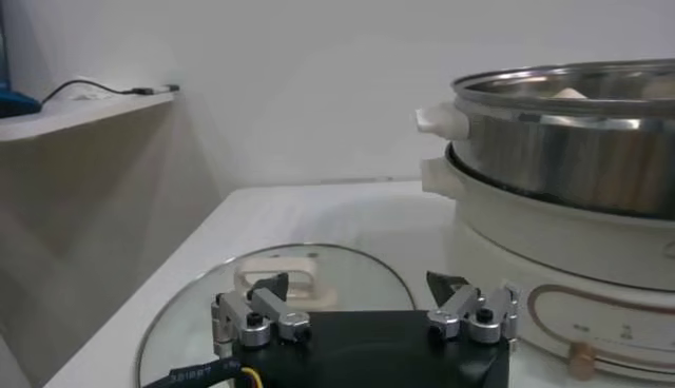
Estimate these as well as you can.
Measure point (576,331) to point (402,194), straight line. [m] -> About 0.42 m apart.
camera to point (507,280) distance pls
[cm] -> Estimated at 30 cm.
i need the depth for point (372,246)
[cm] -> Approximately 50 cm.
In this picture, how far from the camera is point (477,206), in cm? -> It's roughly 31 cm from the lens.
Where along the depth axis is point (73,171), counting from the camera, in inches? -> Close to 31 in.
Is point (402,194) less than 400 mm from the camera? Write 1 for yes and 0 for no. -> 0
